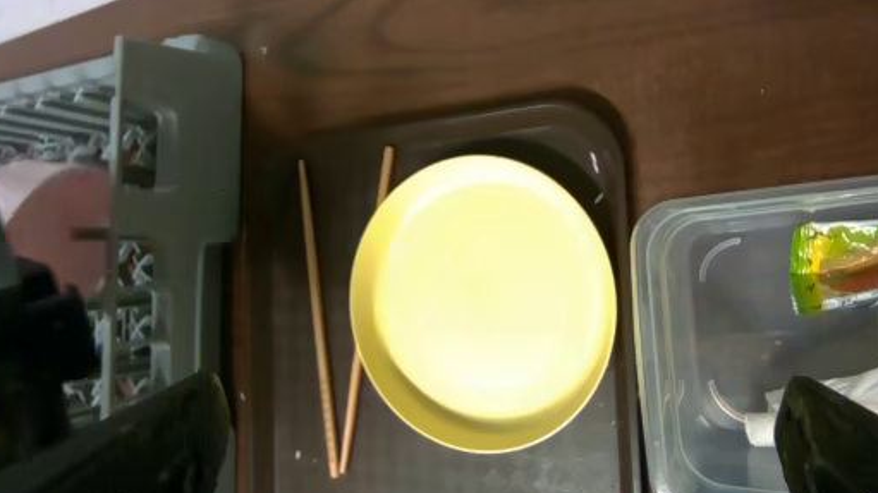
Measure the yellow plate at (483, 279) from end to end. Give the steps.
Physical span ≈ 18.7 cm
Opposite edges: (483, 157), (483, 452)
Span in pixels = 452 - 157 = 295 px
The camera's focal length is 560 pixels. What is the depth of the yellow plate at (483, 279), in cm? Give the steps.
Distance from the camera = focal length · physical span / span in pixels = 560 · 18.7 / 295 = 35.5 cm
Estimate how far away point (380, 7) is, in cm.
42.5
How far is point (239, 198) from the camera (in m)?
0.473
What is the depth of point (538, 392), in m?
0.351
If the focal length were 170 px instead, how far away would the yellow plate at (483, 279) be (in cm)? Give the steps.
Distance from the camera = focal length · physical span / span in pixels = 170 · 18.7 / 295 = 10.8 cm
